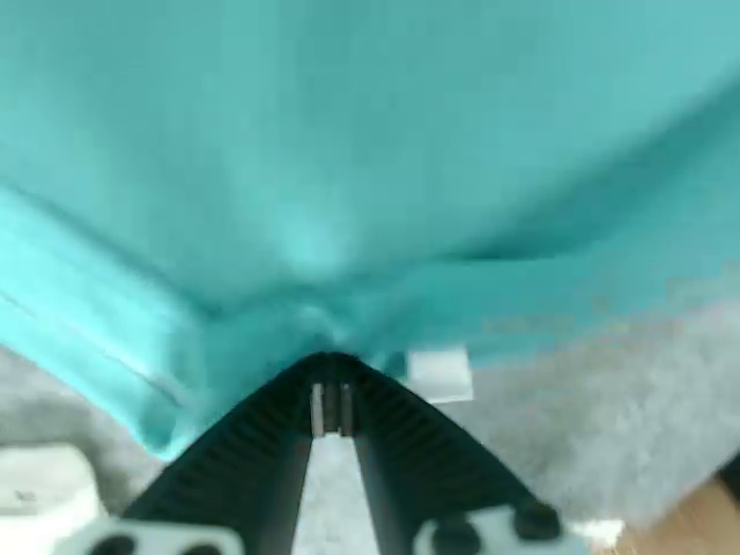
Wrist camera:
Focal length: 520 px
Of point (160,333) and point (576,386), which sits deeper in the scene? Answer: Point (576,386) is farther.
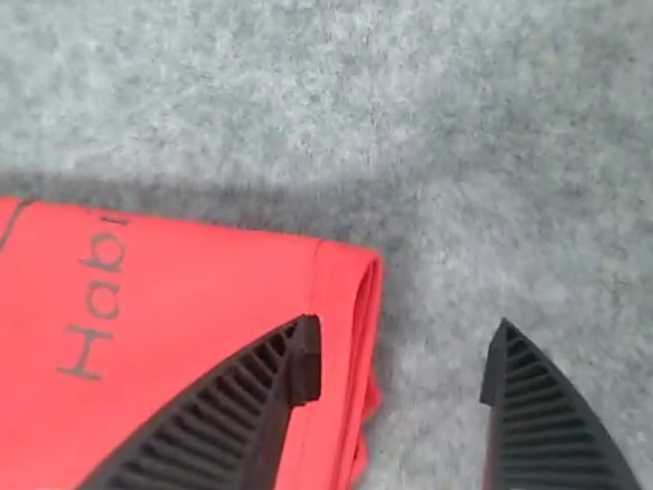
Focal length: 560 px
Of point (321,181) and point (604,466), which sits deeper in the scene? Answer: Point (321,181) is farther.
